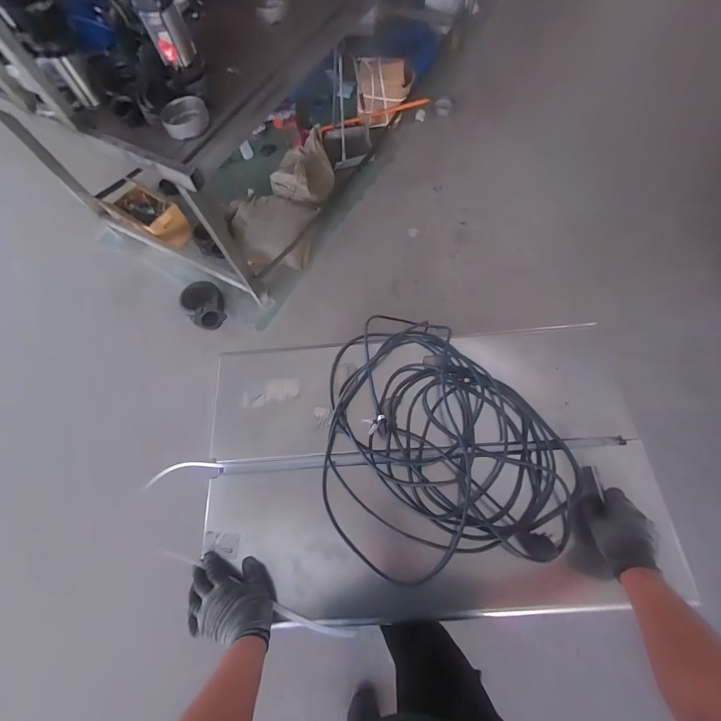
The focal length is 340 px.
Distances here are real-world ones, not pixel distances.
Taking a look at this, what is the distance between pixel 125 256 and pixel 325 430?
1721 millimetres

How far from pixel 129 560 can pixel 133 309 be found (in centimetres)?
147.1

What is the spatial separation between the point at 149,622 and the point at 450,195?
2997 mm

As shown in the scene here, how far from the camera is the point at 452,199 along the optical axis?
203.3cm

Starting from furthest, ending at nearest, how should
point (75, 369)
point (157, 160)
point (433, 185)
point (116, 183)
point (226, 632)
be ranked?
point (433, 185) → point (116, 183) → point (75, 369) → point (157, 160) → point (226, 632)

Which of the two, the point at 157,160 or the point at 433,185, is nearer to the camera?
the point at 157,160

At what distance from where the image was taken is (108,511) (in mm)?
1935

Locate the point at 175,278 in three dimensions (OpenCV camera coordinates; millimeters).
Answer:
(-960, -424, 1783)

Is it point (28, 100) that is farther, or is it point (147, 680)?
point (147, 680)

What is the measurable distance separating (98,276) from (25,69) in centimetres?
119.1

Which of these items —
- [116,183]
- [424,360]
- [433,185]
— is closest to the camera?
[424,360]

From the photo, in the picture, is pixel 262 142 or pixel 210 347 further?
pixel 262 142

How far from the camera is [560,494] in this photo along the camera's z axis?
2.228ft

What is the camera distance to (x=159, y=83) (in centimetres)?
104.2

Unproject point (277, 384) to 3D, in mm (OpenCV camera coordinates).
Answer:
(-191, 54, 791)

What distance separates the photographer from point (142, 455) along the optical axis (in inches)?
75.44

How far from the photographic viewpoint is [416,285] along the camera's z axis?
1792mm

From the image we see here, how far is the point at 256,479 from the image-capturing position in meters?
0.718

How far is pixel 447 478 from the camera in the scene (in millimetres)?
734

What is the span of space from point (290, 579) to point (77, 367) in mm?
1536

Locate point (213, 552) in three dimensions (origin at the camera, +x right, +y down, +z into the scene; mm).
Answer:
(-282, 369, 661)

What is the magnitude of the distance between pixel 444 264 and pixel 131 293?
1.639m

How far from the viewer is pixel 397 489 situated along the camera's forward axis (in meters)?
0.685
